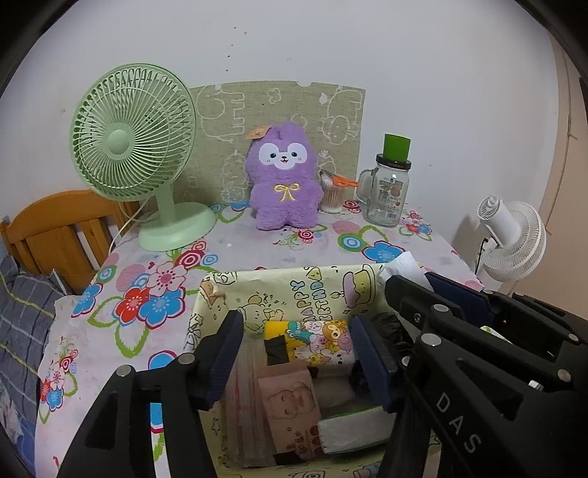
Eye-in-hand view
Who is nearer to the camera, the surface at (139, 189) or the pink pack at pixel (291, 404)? pink pack at pixel (291, 404)
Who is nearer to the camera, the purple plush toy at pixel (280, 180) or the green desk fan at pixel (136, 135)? green desk fan
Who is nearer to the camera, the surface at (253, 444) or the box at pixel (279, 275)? surface at (253, 444)
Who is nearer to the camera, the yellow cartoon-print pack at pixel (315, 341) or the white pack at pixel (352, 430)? white pack
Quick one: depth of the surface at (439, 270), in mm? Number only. 335
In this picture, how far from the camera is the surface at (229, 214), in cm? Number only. 47.3
